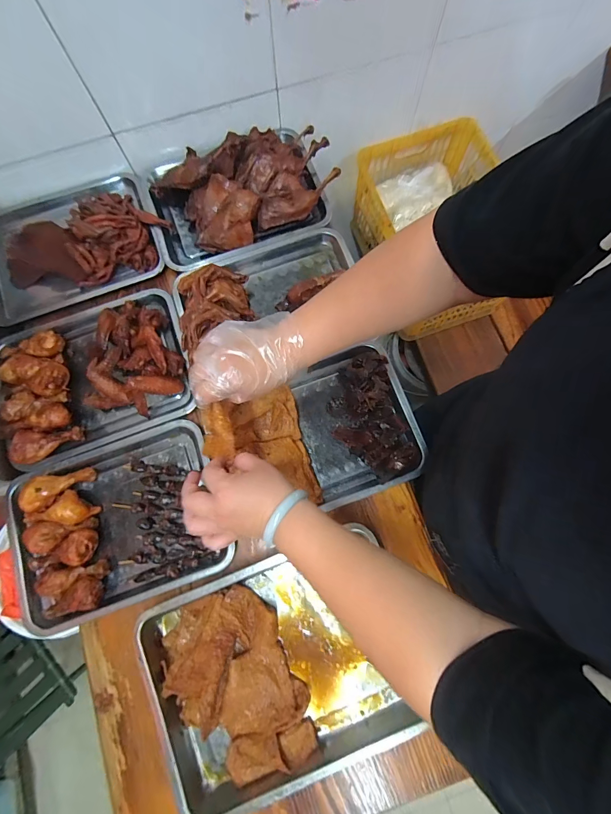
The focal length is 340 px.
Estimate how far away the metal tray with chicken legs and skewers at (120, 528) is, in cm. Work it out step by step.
Endpoints: (23, 623), (233, 547)
Real span ≈ 37.4 cm
Apparent span = √((233 - 23)² + (623 - 547)²) = 223 px
Depth = focal length · real span / apparent span = 340 · 37.4 / 223 = 57.0 cm
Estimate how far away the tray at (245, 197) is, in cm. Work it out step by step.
Endpoints: (163, 231), (341, 170)
Real span ≈ 38.2 cm
Apparent span = √((341 - 163)² + (231 - 170)²) = 188 px
Depth = focal length · real span / apparent span = 340 · 38.2 / 188 = 69.1 cm
